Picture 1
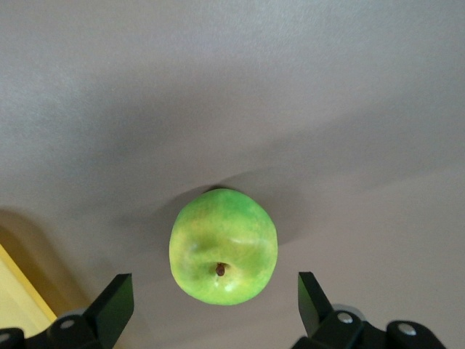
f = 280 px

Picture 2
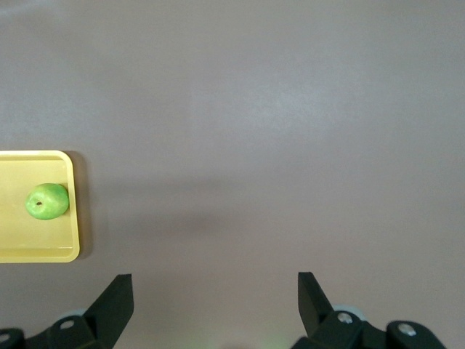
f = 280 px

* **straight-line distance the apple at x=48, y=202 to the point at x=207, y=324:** 46.9 centimeters
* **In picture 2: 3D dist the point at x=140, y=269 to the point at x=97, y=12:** 60.1 centimeters
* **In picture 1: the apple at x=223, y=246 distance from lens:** 17.9 centimeters
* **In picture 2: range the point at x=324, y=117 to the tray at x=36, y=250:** 75.4 centimeters
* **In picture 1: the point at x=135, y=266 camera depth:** 26.6 centimeters
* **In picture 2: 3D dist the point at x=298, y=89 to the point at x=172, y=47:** 29.6 centimeters
